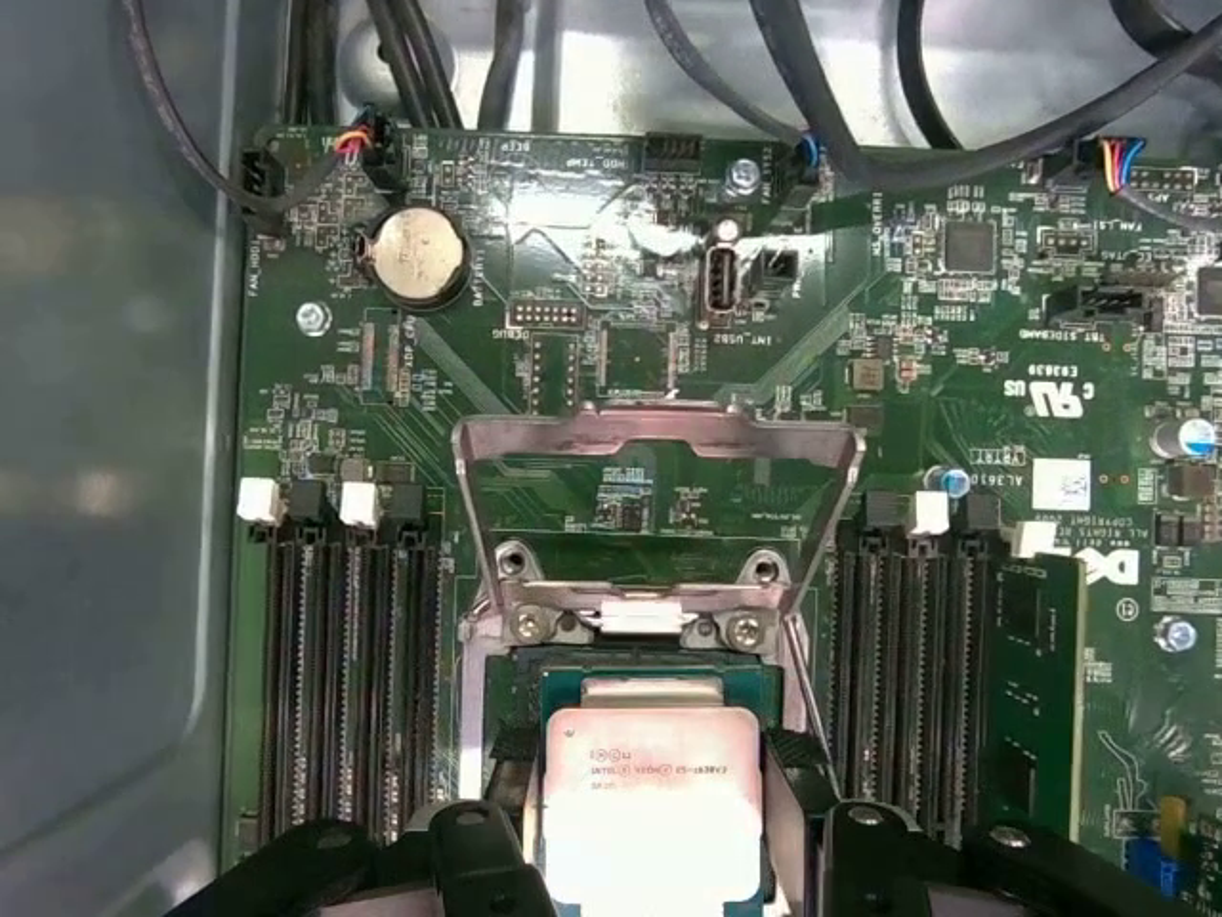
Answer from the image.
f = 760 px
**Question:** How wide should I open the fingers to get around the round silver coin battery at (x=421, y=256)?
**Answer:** 2.3cm

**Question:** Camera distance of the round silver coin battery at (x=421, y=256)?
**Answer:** 16.4cm

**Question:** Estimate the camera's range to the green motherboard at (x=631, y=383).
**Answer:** 17.0cm

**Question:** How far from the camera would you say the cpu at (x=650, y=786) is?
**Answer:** 14.9cm

